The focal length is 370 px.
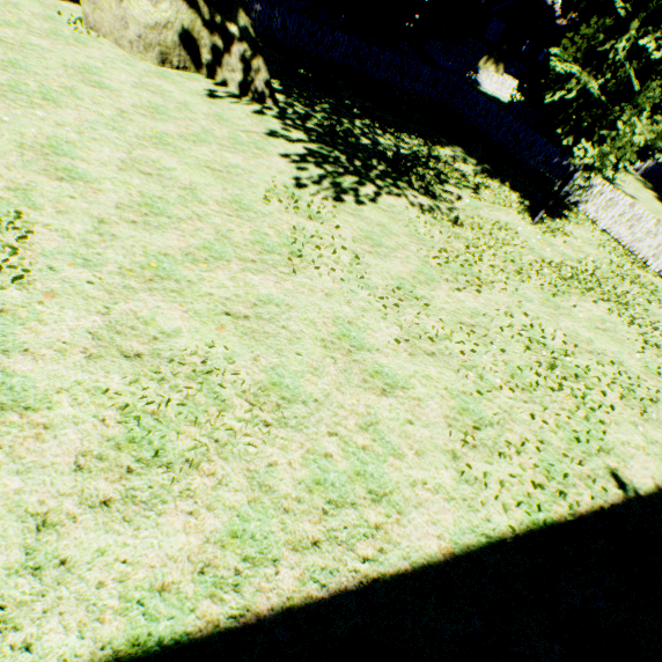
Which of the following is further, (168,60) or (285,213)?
(168,60)

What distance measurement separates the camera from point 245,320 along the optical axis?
487 cm

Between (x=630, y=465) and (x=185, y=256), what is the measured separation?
7.18 metres

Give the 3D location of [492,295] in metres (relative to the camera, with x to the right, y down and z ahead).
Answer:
(3.34, -0.73, 7.59)

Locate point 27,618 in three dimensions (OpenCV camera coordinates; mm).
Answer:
(-1979, 1875, 2441)

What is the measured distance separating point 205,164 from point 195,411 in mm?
5525

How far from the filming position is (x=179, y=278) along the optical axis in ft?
16.4

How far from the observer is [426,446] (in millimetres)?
4439

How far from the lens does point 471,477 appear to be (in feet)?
14.3

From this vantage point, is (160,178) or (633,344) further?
(633,344)

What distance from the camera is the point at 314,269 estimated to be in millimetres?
6149

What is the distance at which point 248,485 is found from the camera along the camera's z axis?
3.46m

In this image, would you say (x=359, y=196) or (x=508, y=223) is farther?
(x=508, y=223)

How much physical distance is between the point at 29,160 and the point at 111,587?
6091 millimetres

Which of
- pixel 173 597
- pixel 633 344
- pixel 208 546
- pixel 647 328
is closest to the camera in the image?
pixel 173 597

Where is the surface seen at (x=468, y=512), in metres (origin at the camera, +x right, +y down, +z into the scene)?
(1.50, 1.98, 4.02)

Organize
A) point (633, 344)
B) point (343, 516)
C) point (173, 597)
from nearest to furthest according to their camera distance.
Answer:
1. point (173, 597)
2. point (343, 516)
3. point (633, 344)

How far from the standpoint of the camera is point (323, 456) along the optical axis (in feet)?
12.8

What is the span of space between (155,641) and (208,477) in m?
1.16

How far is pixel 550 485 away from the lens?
183 inches

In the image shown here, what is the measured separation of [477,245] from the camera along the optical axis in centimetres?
904

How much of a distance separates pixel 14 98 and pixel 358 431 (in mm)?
8311

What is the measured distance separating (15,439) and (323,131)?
1108 cm
